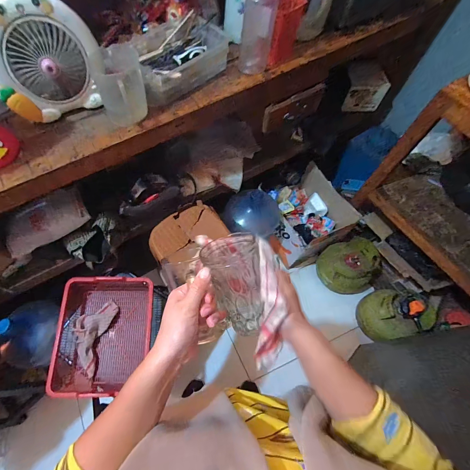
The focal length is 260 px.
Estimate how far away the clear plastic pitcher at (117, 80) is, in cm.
70.6
